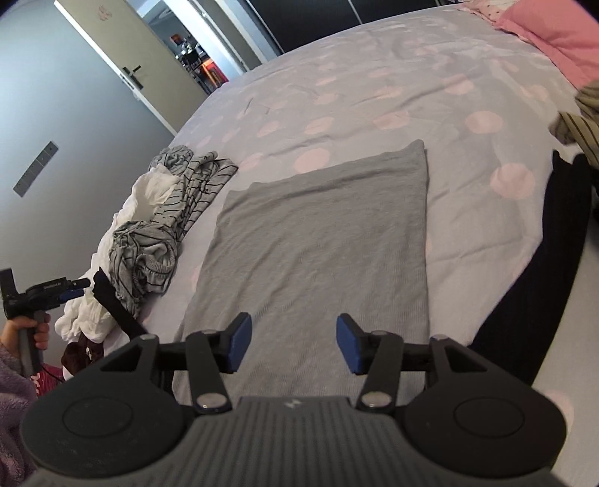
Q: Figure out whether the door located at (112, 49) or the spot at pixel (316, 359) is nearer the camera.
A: The spot at pixel (316, 359)
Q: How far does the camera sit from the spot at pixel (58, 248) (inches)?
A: Roughly 48.6 inches
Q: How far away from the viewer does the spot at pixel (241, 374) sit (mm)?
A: Roughly 335 millimeters
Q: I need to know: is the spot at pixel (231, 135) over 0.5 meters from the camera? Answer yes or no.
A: Yes
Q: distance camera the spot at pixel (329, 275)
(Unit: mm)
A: Roughly 356 millimeters
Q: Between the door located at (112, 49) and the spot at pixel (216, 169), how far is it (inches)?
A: Roughly 78.0 inches
